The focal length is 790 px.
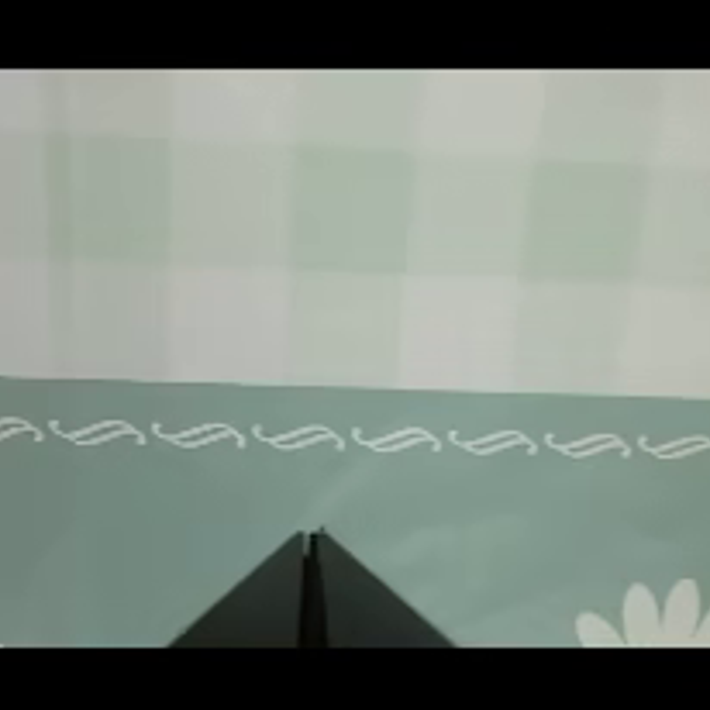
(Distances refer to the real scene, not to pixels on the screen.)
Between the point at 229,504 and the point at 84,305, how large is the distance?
0.297 feet

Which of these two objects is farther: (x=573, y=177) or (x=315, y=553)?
(x=573, y=177)

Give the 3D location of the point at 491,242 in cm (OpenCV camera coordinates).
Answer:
(4.8, -4.0, 28.7)

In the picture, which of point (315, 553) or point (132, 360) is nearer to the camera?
point (315, 553)

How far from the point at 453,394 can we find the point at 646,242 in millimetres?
88

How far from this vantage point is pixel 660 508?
318mm

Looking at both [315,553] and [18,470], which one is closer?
[315,553]

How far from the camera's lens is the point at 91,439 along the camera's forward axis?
0.921 feet

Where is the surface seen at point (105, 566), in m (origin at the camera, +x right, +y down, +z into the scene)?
(-0.095, 0.081, 0.292)

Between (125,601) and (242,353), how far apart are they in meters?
0.11

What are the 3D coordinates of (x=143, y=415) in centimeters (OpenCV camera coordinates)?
(-7.7, 2.2, 28.2)

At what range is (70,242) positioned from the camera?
0.27m

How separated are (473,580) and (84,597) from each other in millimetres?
153

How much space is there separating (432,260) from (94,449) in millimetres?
140

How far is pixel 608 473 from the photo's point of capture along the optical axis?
12.28 inches

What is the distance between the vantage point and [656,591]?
32.5 cm

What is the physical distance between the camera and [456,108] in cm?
27.6

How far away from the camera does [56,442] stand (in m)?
0.28

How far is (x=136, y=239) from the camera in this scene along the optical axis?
26.9 centimetres

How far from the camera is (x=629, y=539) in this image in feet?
1.05

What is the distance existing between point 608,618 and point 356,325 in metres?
0.16
